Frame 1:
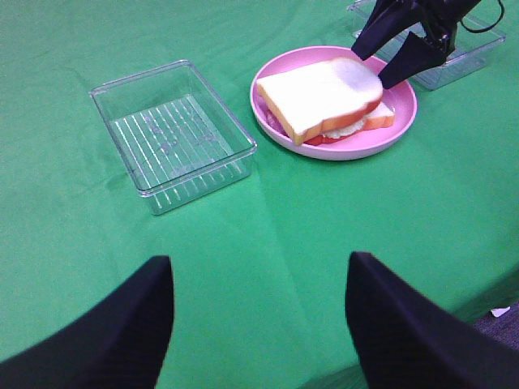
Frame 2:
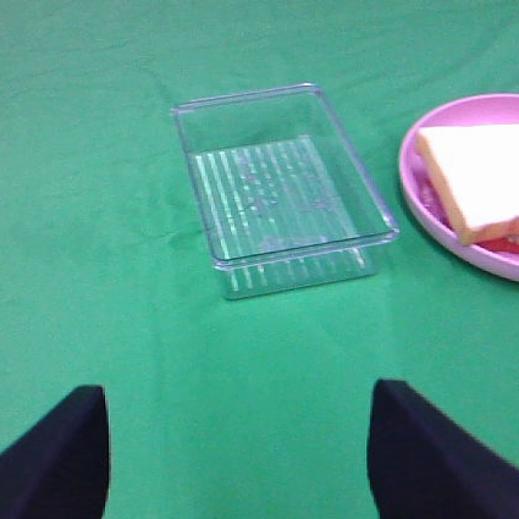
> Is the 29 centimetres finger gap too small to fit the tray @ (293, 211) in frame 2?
no
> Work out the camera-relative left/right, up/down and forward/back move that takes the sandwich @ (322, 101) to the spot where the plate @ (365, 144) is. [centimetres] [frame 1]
5.3 centimetres right, then 5.0 centimetres down, then 0.8 centimetres forward
